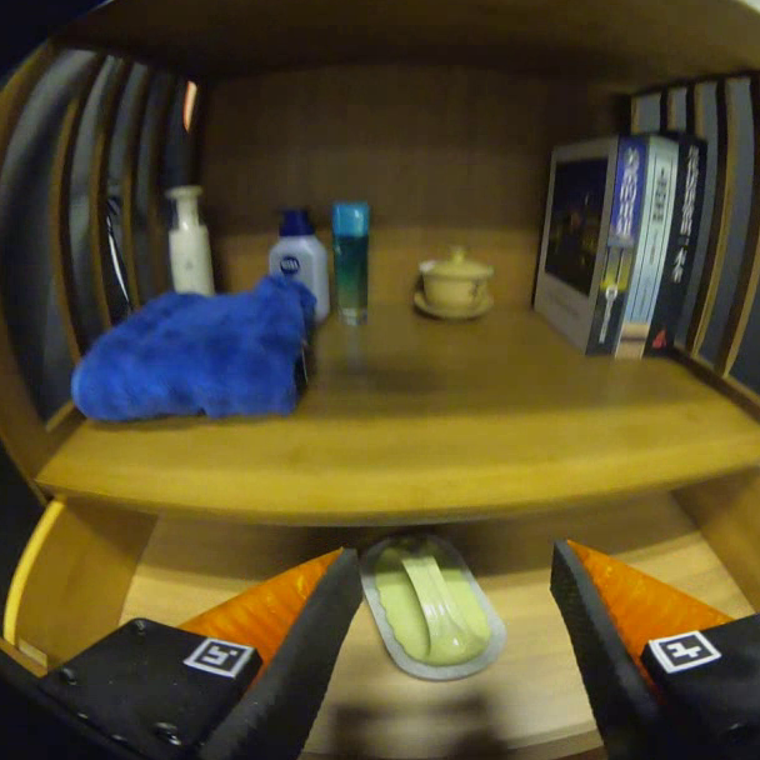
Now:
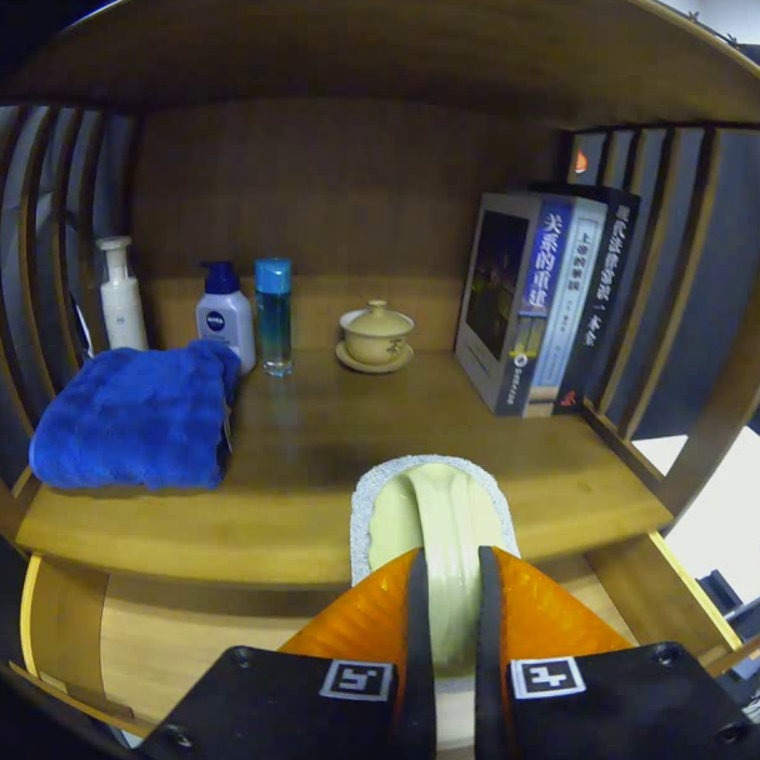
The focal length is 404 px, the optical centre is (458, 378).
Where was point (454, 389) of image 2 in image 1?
[538, 335]
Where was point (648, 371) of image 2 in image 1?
[736, 301]
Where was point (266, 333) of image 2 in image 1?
[342, 280]
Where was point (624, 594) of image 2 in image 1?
[729, 546]
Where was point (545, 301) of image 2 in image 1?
[632, 232]
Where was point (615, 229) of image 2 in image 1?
[689, 167]
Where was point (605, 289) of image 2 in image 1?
[687, 224]
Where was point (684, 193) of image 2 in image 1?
[741, 135]
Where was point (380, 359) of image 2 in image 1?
[462, 303]
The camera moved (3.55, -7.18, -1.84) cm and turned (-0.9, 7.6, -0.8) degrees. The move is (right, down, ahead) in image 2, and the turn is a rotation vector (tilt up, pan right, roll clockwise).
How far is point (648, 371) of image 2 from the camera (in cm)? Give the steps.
In image 1: (736, 301)
Lens distortion: too large to triangulate
Depth by eye: about 32.9 cm
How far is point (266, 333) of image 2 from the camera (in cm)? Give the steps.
In image 1: (342, 280)
Lens distortion: too large to triangulate
Depth by eye: about 40.0 cm
